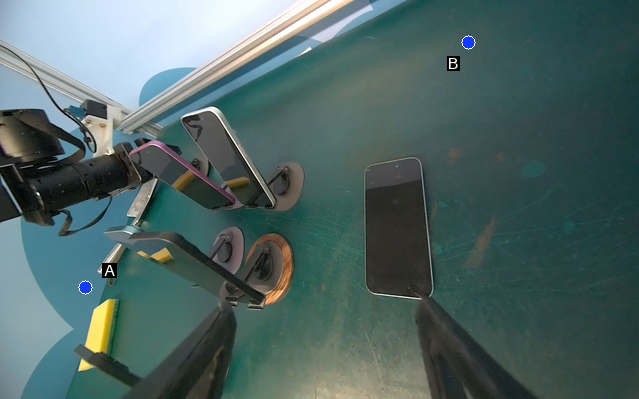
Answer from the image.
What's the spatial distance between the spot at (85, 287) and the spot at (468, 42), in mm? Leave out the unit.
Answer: 940
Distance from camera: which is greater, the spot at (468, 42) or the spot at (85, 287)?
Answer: spot at (85, 287)
